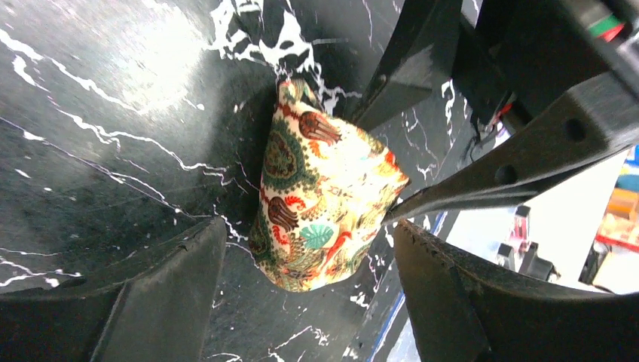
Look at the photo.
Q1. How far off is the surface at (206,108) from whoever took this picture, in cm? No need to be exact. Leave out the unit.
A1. 14

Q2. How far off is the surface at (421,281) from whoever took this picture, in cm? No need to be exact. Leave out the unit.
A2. 11

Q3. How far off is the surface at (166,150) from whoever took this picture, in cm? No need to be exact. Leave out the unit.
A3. 14

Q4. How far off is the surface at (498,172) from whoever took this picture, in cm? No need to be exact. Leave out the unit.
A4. 13

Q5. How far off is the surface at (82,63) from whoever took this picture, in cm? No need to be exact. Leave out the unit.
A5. 11

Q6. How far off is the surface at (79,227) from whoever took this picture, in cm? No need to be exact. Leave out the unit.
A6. 12

